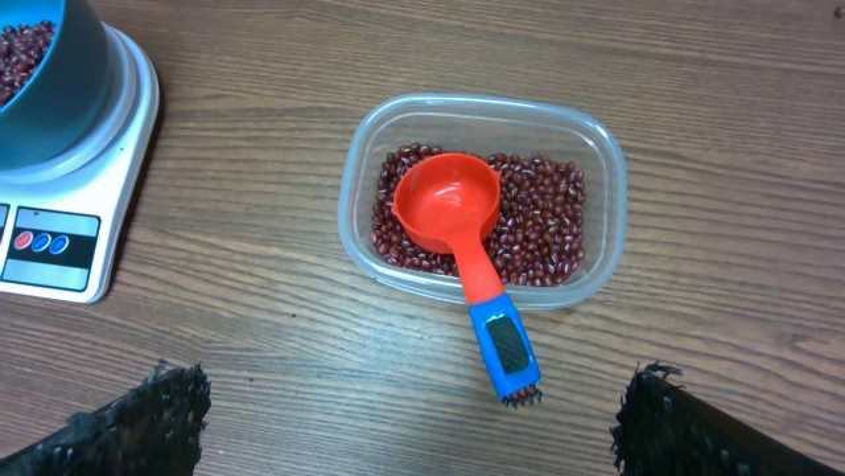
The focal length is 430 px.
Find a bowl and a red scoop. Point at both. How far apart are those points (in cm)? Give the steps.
Bowl: pixel (479, 124), depth ≈ 27.0 cm
Red scoop: pixel (446, 191), depth ≈ 28.3 cm
Gap in the image plane ≈ 4.5 cm
Depth gap = 28.3 - 27.0 = 1.3 cm
Total distance = √(gap in the image plane² + depth gap²) = √(4.5² + 1.3²) = 4.7 cm
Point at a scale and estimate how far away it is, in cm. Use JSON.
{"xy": [66, 196], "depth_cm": 31.4}
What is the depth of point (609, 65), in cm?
33.9
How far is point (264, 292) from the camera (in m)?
0.31
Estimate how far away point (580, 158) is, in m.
0.27
